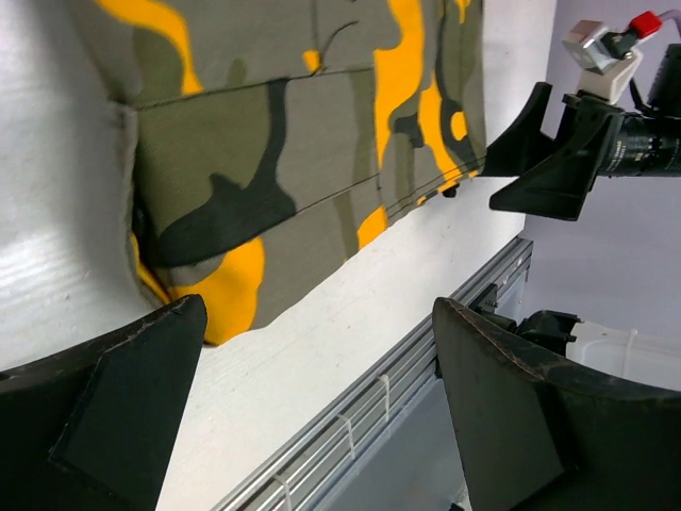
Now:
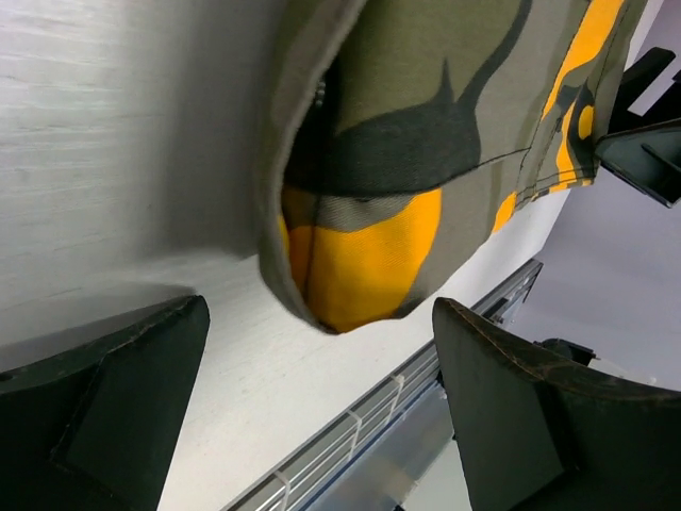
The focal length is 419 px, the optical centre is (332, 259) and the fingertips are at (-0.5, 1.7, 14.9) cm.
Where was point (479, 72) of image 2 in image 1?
[263, 162]
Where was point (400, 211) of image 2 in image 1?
[221, 264]
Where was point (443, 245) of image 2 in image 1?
[280, 272]
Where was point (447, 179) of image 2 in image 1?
[254, 235]
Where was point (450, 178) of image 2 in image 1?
[258, 233]
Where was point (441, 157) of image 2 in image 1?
[235, 226]
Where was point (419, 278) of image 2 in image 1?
[261, 300]
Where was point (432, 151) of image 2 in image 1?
[226, 225]
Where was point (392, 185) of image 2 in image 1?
[205, 252]
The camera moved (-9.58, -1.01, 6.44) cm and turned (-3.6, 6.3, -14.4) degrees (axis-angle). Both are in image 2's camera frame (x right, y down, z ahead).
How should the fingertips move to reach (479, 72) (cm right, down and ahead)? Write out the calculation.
Match in image 1: (263, 162)
Lens distortion: small
With the camera's turn undone = (263, 162) rotated by (3.6, -6.3, 14.4) degrees = (244, 111)
Parallax in x = 244 - 479 = -235 px
Pixels from centre = 244 - 332 = -88 px
Depth = (focal length · move right - pixels from centre · move ahead) / parallax = (419 · (-9.58) - (-88) · 6.44) / (-235) = (-4014.02 - (-566.72)) / (-235) = -3447.3 / (-235) = 14.7 cm
Right of the camera = (x - centre x) · depth / focal length = (479 - 332) · 14.7 / 419 = 5.2 cm
Down from the camera = (y - centre y) · depth / focal length = (72 - 259) · 14.7 / 419 = -6.6 cm
Offset = (right, down, depth) - fingertips = (5.2, -6.6, 14.7) - (-0.5, 1.7, 14.9) = (5.7, -8.3, -0.2) cm
Between the fingers? no
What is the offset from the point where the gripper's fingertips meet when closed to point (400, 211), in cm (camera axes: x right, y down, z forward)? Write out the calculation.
Match in image 1: (221, 264)
Lens distortion: small
With the camera's turn undone = (221, 264) rotated by (3.6, -6.3, 14.4) degrees = (176, 203)
Parallax in x = 176 - 400 = -224 px
Pixels from centre = 176 - 332 = -156 px
Depth = (focal length · move right - pixels from centre · move ahead) / parallax = (419 · (-9.58) - (-156) · 6.44) / (-224) = (-4014.02 - (-1004.64)) / (-224) = -3009.38 / (-224) = 13.4 cm
Right of the camera = (x - centre x) · depth / focal length = (400 - 332) · 13.4 / 419 = 2.2 cm
Down from the camera = (y - centre y) · depth / focal length = (211 - 259) · 13.4 / 419 = -1.5 cm
Offset = (right, down, depth) - fingertips = (2.2, -1.5, 13.4) - (-0.5, 1.7, 14.9) = (2.7, -3.2, -1.5) cm
Between the fingers? no
